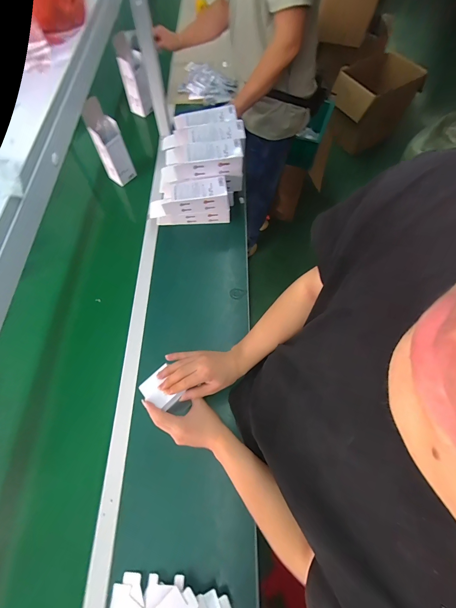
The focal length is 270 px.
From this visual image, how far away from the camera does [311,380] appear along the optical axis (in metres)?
0.343

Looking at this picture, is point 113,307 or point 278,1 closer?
point 278,1

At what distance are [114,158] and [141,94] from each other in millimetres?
396

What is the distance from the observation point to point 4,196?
0.342 meters

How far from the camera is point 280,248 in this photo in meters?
1.820

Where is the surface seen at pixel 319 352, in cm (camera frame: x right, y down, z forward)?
(11.1, 5.9, 33.2)

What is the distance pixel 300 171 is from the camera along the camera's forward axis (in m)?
1.446

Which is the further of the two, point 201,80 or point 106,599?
point 201,80

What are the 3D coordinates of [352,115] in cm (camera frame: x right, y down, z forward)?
(86.4, -131.2, 190.2)

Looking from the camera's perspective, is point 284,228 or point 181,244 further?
point 284,228

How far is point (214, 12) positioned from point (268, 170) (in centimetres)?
63.8

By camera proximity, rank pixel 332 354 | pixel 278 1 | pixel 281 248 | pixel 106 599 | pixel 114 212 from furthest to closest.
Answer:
pixel 281 248 > pixel 114 212 > pixel 278 1 > pixel 106 599 > pixel 332 354

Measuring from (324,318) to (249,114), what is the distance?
1.015 metres

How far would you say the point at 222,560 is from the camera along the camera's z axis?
572mm

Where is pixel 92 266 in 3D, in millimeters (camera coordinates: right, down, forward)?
(-599, -166, 1208)

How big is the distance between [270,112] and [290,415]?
1040 mm

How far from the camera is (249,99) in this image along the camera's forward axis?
1.050 metres

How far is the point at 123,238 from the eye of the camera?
1.317 meters

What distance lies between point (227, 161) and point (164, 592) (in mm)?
977

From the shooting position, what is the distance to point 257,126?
1035mm

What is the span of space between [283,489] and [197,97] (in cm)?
135.4

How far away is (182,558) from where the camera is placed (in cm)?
55.8

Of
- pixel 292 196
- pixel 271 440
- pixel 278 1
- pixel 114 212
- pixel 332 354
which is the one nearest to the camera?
pixel 332 354
